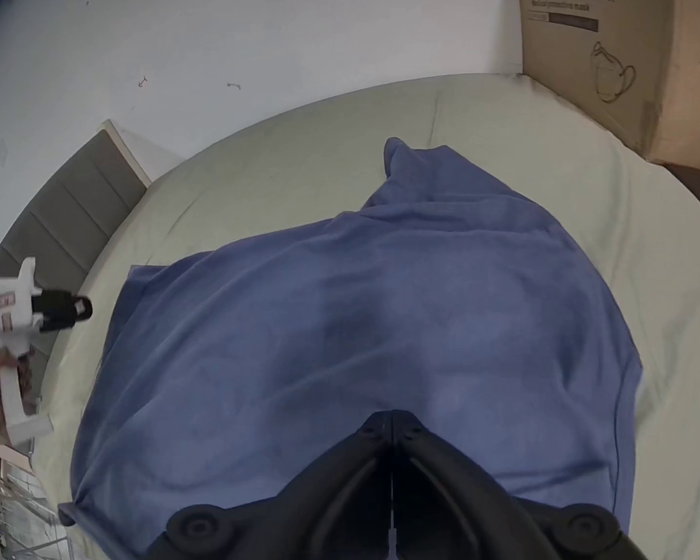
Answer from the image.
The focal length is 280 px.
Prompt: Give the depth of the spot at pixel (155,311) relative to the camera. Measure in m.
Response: Roughly 0.289 meters from the viewpoint.

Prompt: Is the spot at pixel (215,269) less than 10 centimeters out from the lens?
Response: No.

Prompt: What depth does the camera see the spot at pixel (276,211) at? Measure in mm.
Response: The spot at pixel (276,211) sits about 377 millimeters away.

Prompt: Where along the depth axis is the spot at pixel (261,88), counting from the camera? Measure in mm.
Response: About 759 millimeters.

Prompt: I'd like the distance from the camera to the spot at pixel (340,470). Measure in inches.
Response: Maybe 2.6 inches.

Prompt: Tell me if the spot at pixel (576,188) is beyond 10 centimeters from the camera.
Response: Yes.

